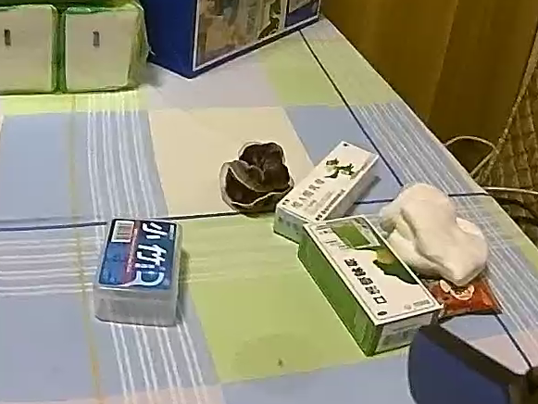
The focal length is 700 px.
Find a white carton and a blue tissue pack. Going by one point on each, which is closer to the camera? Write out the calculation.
White carton: at (327, 179), depth ≈ 57.9 cm
Blue tissue pack: at (139, 269), depth ≈ 46.4 cm
Depths: 46.4 < 57.9
Answer: blue tissue pack
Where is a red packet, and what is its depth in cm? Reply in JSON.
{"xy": [466, 295], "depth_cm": 48.2}
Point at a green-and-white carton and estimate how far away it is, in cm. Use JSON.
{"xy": [366, 283], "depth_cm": 46.6}
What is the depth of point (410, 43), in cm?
107.6
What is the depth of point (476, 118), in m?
1.208
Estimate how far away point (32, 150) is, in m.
0.628
